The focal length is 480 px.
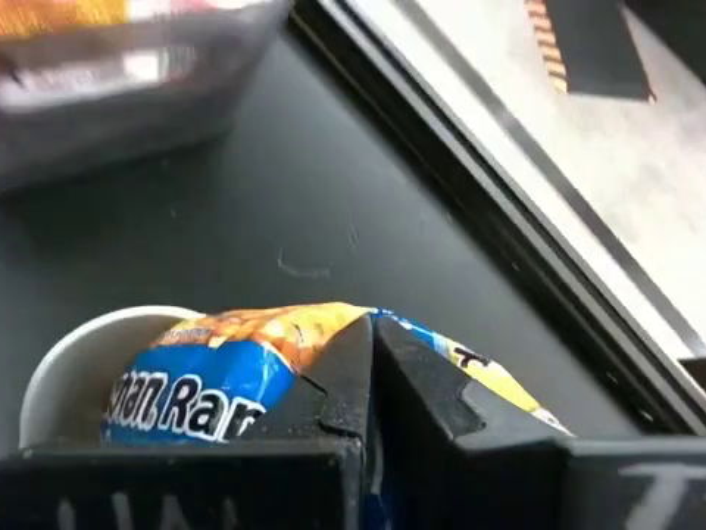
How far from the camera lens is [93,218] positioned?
17.0 centimetres

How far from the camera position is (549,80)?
158.4 cm

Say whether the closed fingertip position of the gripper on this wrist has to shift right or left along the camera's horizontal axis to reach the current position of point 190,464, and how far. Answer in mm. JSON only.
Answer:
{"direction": "left", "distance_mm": 17}

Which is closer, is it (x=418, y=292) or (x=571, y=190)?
(x=418, y=292)

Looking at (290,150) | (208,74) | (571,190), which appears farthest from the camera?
(571,190)

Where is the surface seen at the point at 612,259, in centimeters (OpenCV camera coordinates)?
(76.7, -1.5, 144.6)

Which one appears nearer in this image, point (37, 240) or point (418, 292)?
point (37, 240)

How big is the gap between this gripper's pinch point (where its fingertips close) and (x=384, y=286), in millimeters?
98

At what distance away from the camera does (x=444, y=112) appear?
8.92 inches

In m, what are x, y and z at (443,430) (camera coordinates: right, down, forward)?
(0.012, 0.021, 0.062)

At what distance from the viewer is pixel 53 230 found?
0.538ft

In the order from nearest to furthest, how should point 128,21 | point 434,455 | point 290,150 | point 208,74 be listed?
1. point 434,455
2. point 128,21
3. point 208,74
4. point 290,150

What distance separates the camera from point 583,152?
5.044 feet

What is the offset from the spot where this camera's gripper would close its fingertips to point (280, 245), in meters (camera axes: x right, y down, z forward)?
(-0.035, -0.026, 0.085)

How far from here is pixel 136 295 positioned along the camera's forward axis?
0.551ft

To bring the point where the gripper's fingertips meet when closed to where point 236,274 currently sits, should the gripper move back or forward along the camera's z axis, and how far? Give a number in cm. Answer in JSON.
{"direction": "forward", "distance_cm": 7.5}

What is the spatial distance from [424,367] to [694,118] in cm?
220.8

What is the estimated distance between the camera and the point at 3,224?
0.158 meters

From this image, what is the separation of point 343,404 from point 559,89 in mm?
1766

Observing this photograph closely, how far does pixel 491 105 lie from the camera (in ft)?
4.779

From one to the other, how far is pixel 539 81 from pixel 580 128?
7.93 inches

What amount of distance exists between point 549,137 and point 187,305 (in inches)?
60.73

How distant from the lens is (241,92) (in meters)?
0.180

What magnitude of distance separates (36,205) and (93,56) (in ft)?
0.233

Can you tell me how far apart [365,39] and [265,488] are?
223mm

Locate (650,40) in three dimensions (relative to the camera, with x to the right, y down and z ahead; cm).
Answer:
(113.1, -85.3, 185.3)

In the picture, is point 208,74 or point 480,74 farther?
point 480,74
